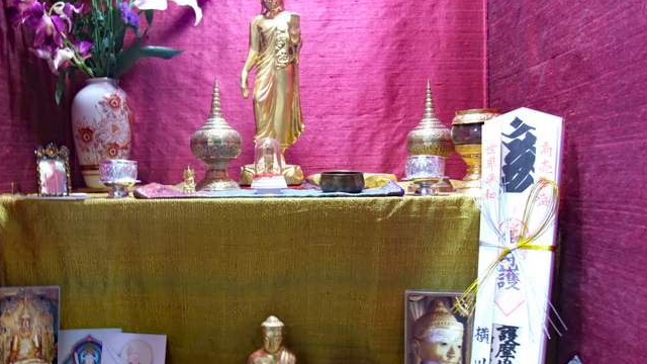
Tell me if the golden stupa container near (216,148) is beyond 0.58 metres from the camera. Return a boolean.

true

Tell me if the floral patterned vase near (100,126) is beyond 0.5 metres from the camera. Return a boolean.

true

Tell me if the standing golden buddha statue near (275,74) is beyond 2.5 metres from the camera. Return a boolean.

false

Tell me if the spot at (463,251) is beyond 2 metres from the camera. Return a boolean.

false

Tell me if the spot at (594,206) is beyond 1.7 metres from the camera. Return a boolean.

false

